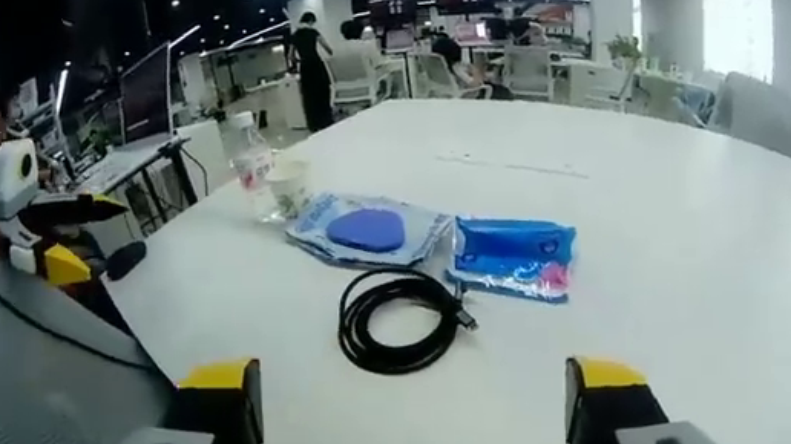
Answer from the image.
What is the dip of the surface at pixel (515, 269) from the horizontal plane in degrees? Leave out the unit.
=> 14
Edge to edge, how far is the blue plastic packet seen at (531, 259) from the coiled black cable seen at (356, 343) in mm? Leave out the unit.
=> 20
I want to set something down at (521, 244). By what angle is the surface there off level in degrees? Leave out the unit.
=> 67
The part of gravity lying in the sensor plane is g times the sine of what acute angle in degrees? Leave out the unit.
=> 59
